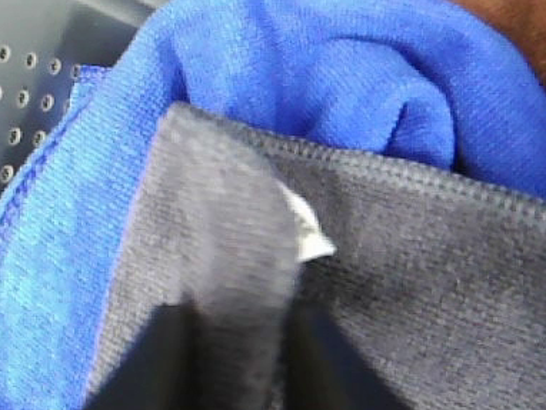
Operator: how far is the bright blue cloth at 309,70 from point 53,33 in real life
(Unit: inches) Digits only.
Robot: 3.2
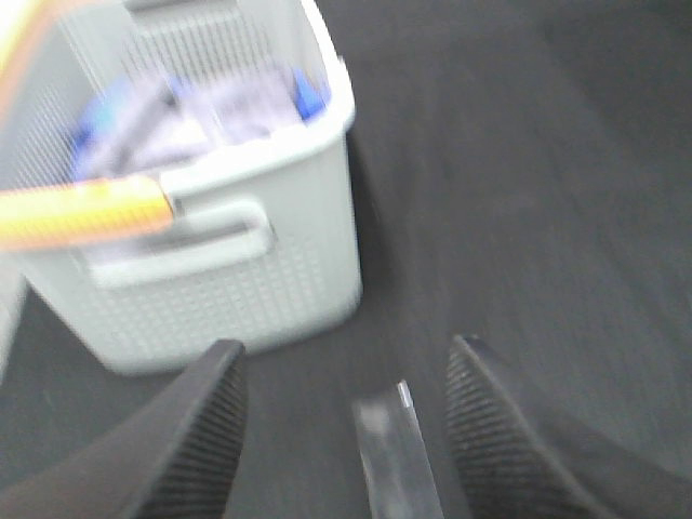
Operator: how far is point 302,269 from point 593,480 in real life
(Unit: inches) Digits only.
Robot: 11.5
